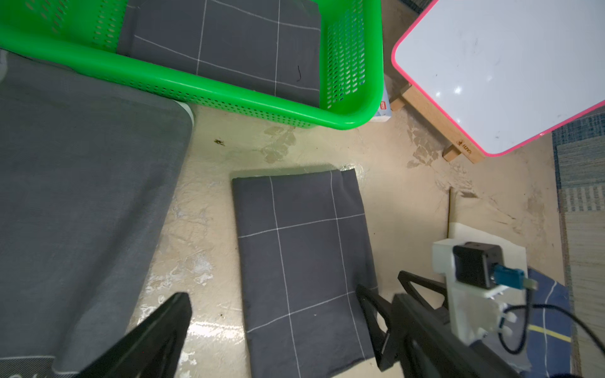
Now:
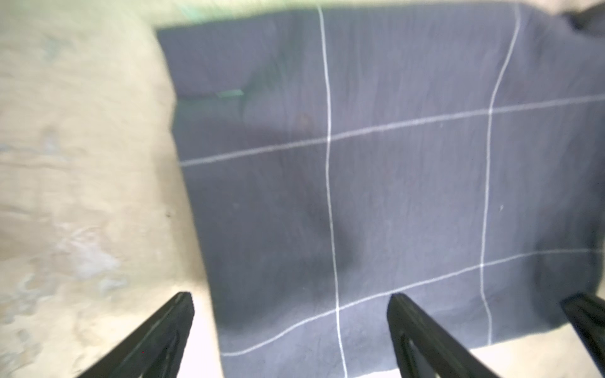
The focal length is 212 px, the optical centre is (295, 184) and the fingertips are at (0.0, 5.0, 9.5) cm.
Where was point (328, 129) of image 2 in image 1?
[276, 226]
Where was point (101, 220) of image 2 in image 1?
[210, 247]
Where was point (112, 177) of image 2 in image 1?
[219, 229]
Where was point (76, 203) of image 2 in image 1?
[203, 239]
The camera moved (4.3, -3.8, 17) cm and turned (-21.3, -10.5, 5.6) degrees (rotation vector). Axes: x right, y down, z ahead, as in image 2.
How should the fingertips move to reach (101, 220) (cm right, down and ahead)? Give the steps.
Match in image 1: (210, 247)
Lens distortion: small
With the camera's turn undone = (210, 247) rotated by (21.3, 10.5, -5.6) degrees = (257, 171)
Parallax in x = 257 - 101 = 156 px
Pixels from centre = 257 - 295 = -38 px
Depth = (focal length * move right - pixels from centre * move ahead) / parallax = (212 * 4.3 - (-38) * 17) / 156 = (911.6 - (-646)) / 156 = 1557.6 / 156 = 10.0 cm
Right of the camera = (x - centre x) * depth / focal length = (101 - 295) * 10.0 / 212 = -9.2 cm
Down from the camera = (y - centre y) * depth / focal length = (220 - 184) * 10.0 / 212 = 1.7 cm
Offset = (right, down, depth) - fingertips = (-9.2, 1.7, 10.0) - (0.0, 5.0, 9.5) = (-9.2, -3.3, 0.5) cm
Would closing now pinch that exact spot? no
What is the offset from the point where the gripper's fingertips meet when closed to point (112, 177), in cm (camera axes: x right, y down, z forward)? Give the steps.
Match in image 1: (219, 229)
Lens distortion: small
With the camera's turn undone = (219, 229) rotated by (21.3, 10.5, -5.6) degrees = (262, 154)
Parallax in x = 262 - 112 = 150 px
Pixels from centre = 262 - 295 = -33 px
Depth = (focal length * move right - pixels from centre * move ahead) / parallax = (212 * 4.3 - (-33) * 17) / 150 = (911.6 - (-561)) / 150 = 1472.6 / 150 = 9.8 cm
Right of the camera = (x - centre x) * depth / focal length = (112 - 295) * 9.8 / 212 = -8.5 cm
Down from the camera = (y - centre y) * depth / focal length = (177 - 184) * 9.8 / 212 = -0.3 cm
Offset = (right, down, depth) - fingertips = (-8.5, -0.3, 9.8) - (0.0, 5.0, 9.5) = (-8.5, -5.3, 0.3) cm
Would closing now pinch that exact spot? no
